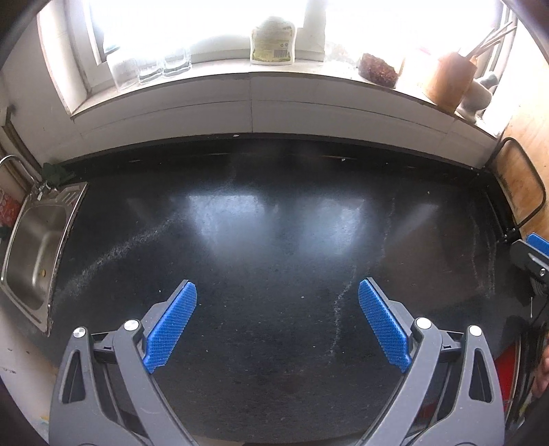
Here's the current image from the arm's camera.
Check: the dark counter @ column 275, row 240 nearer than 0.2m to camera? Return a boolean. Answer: False
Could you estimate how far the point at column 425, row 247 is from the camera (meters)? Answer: It's roughly 0.321m from the lens.
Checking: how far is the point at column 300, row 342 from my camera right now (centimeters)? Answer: About 24.9cm from the camera.
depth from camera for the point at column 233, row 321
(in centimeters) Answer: The camera is 26.1cm from the point at column 233, row 321.
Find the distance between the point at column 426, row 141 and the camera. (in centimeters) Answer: About 36.6cm from the camera.
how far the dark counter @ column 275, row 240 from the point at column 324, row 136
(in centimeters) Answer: About 23.4cm apart.
